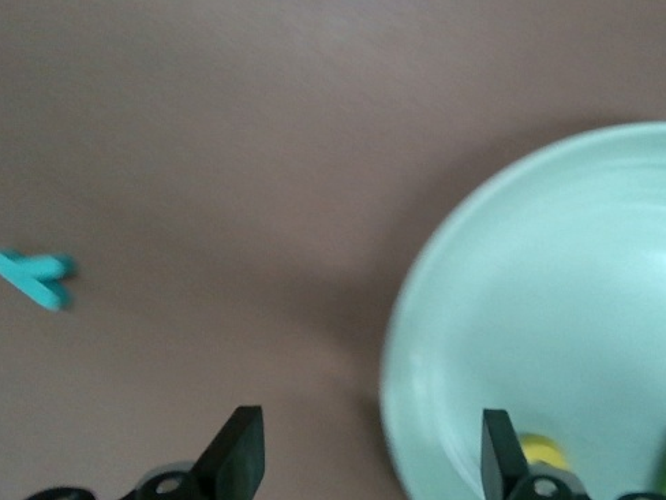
<question>How far am I from the green plate near <653, 268>, measured at the fingertips?
(A) 33 inches
(B) 18 inches
(C) 9 inches
(D) 5 inches</question>
<answer>(D) 5 inches</answer>
